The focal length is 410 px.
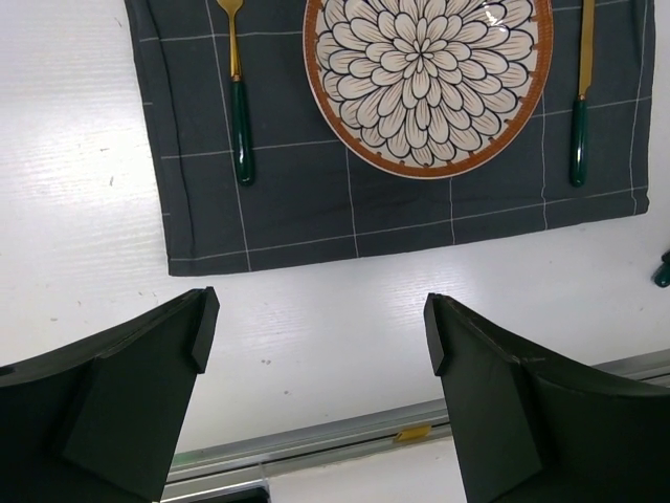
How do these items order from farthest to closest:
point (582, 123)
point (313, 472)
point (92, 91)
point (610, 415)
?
1. point (313, 472)
2. point (582, 123)
3. point (92, 91)
4. point (610, 415)

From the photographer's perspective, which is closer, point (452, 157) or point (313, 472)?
point (452, 157)

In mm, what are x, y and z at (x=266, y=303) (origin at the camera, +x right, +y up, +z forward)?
(-64, -45, 385)

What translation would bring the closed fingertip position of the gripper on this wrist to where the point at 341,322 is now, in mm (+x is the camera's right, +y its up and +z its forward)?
(13, -49, 254)

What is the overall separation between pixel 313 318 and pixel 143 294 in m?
0.155

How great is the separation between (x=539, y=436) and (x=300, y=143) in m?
0.316

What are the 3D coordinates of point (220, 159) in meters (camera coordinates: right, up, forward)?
(-0.096, 0.080, 0.345)

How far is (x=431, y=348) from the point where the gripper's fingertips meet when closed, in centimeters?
4.5

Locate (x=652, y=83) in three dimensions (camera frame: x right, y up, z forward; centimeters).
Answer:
(30.6, 16.5, 39.2)

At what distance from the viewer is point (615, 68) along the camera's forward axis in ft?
1.254

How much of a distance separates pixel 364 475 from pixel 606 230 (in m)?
0.370

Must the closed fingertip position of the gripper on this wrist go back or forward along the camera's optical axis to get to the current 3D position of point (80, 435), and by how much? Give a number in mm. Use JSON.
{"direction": "back", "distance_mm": 72}

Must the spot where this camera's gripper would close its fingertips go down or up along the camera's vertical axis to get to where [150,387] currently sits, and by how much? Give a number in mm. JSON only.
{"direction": "down", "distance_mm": 17}

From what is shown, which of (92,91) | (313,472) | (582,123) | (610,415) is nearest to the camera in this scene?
(610,415)

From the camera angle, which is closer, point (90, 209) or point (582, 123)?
point (90, 209)

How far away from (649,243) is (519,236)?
160 millimetres

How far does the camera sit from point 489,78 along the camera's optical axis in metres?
0.358

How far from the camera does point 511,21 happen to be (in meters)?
0.341

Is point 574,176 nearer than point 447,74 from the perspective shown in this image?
No

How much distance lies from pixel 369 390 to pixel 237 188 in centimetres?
24.4

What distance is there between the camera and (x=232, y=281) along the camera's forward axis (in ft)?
1.227

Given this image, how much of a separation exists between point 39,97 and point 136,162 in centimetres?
8.2

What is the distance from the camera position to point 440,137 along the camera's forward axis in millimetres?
361

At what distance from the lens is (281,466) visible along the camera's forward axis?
1.423 ft

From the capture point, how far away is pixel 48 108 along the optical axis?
1.036ft

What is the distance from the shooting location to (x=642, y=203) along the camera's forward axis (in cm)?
41.8

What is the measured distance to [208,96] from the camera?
33.1 centimetres
